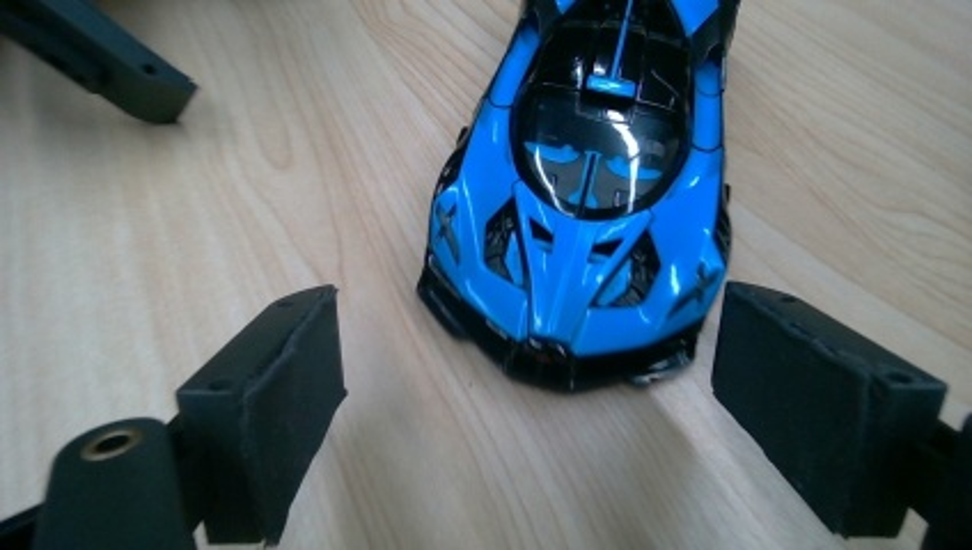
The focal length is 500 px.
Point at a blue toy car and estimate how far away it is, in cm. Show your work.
Pixel: (578, 248)
Opposite edges: (437, 188), (726, 197)
Size in the image = sqrt((726 - 437)^2 + (197 - 188)^2) = 289 px
Real size: about 5.6 cm
Depth = focal length * real size / size in the image = 500 * 5.6 / 289 = 9.7 cm
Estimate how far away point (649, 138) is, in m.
0.10
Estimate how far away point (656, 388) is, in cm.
11.5
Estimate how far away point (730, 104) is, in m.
0.17
